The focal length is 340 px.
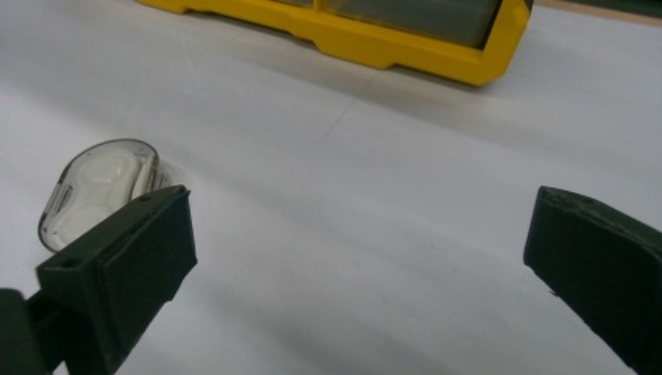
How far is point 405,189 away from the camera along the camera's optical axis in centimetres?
17.1

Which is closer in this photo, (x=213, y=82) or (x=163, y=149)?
(x=163, y=149)

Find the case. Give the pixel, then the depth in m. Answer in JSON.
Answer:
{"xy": [96, 191], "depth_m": 0.138}

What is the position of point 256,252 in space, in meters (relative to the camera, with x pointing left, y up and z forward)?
(0.031, -0.028, 0.145)

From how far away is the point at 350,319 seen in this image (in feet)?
0.418

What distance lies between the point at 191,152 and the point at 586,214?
17.3cm

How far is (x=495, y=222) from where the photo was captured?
0.159 m

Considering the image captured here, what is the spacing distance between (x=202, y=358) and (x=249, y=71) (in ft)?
0.615

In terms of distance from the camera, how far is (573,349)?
12.3cm

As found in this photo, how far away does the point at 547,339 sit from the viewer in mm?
125

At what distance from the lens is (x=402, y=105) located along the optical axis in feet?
0.716

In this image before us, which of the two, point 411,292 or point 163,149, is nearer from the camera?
point 411,292

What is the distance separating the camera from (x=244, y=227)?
0.153 metres

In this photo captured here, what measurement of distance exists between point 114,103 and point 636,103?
1.118 ft

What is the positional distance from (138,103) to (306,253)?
0.151 metres

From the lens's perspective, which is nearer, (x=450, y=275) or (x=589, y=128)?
(x=450, y=275)

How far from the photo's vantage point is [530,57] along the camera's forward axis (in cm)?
26.8

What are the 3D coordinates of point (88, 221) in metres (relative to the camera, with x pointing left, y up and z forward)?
(0.093, -0.013, 0.129)
